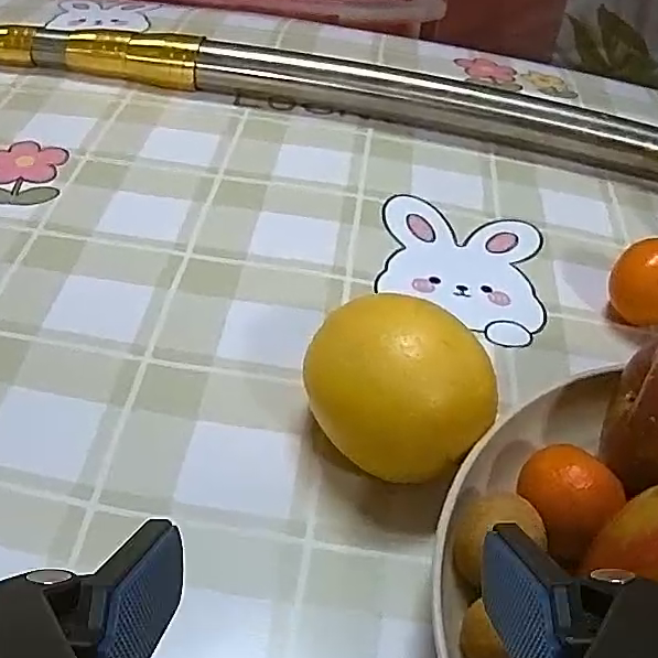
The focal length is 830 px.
**What's the large lemon at <401, 386>'s width?**
approximately 5.6 centimetres

**Roughly how far is the orange at <653, 281> from the large lemon at <401, 386> in the actual scene?**
approximately 14.3 centimetres

**The orange at <653, 281> or the large lemon at <401, 386>, farther from camera?**
the orange

